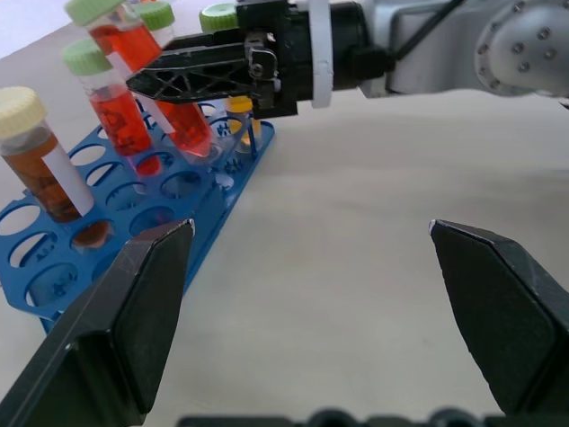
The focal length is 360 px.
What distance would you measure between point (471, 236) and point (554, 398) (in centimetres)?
3.5

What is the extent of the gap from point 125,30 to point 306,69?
10.1 cm

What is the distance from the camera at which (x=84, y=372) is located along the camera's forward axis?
0.187ft

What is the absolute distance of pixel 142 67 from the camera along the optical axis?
19.6cm

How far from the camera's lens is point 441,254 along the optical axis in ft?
0.321

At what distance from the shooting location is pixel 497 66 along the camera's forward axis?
0.611 ft

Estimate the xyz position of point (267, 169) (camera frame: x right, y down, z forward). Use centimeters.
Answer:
(-1.5, -4.0, 31.9)

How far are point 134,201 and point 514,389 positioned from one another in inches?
9.19

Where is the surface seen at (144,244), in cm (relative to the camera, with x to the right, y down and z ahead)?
(-3.0, 0.7, 7.6)

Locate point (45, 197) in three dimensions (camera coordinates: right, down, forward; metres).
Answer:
(-0.144, -0.010, 0.210)

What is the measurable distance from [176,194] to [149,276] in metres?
0.186

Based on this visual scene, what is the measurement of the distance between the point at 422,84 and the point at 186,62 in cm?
13.3

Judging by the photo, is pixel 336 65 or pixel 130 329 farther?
pixel 336 65

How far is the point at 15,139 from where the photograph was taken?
0.602 feet

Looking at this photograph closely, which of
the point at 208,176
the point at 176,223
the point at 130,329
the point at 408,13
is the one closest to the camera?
the point at 130,329

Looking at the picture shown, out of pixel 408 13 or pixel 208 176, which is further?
pixel 208 176

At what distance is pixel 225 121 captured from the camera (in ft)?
0.971

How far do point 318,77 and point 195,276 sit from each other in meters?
0.153

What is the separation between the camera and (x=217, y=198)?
260 millimetres

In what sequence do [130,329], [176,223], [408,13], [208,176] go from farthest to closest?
[208,176]
[408,13]
[176,223]
[130,329]

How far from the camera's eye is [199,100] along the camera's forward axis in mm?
205

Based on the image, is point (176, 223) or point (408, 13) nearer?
point (176, 223)

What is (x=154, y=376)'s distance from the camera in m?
0.072
